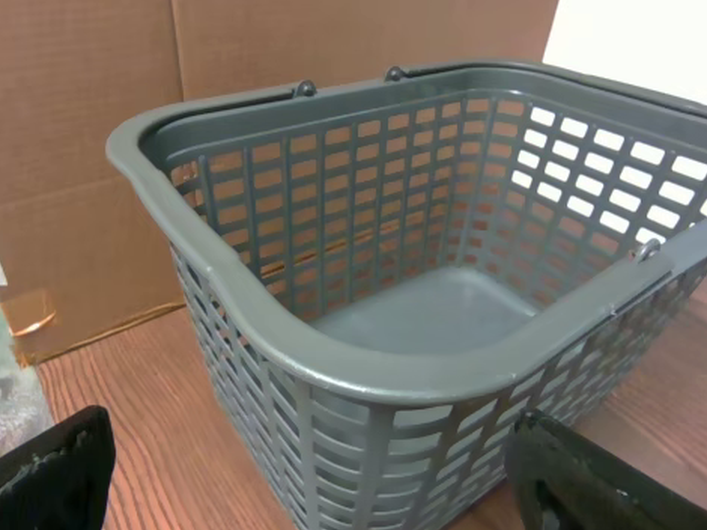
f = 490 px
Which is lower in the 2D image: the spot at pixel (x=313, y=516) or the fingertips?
the spot at pixel (x=313, y=516)
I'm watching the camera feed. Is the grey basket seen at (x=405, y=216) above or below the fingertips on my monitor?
above
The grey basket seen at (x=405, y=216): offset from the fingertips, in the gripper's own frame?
10.4 cm to the right / 11.5 cm down / 42.2 cm forward
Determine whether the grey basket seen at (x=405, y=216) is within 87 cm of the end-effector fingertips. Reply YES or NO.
YES
